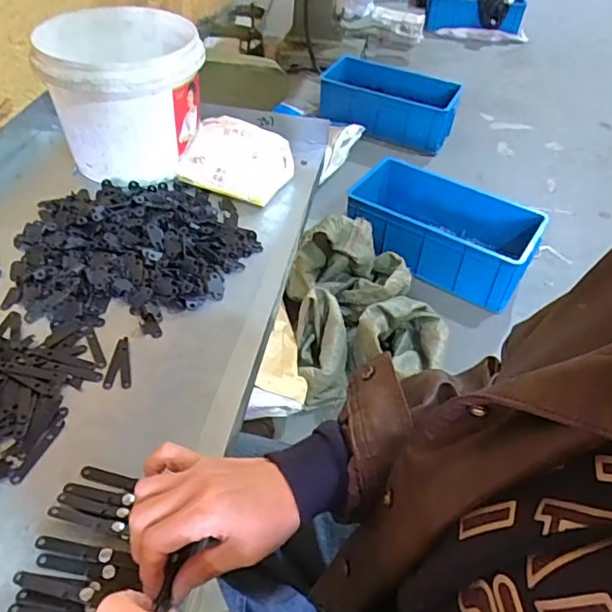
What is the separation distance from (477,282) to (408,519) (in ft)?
4.761

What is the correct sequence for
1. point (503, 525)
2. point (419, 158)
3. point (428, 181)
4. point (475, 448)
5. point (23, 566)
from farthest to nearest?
point (419, 158) > point (428, 181) > point (23, 566) > point (475, 448) > point (503, 525)

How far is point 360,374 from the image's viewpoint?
0.426 metres

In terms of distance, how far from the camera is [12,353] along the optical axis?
1.534 feet

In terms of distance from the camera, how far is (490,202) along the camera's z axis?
1771 millimetres

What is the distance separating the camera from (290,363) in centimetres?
136.9

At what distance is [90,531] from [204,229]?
12.91 inches

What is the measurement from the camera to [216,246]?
579 millimetres

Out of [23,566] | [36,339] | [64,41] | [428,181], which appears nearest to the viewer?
[23,566]

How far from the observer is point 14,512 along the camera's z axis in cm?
38.3

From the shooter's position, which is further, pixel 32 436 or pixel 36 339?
pixel 36 339

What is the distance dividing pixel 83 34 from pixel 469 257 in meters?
1.266

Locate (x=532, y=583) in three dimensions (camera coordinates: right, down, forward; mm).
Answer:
(85, 104, 207)

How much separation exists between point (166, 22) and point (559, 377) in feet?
2.133

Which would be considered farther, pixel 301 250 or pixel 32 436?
pixel 301 250

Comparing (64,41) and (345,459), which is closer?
(345,459)

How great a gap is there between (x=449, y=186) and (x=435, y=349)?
2.366 feet

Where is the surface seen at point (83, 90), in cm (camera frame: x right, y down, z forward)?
(-23.5, -22.7, 56.2)

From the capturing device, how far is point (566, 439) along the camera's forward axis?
224 millimetres

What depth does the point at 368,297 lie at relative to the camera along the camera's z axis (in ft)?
4.949

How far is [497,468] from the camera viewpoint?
255mm

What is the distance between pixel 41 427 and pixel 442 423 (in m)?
0.311

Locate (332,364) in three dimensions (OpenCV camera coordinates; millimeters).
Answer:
(66, 143, 1341)
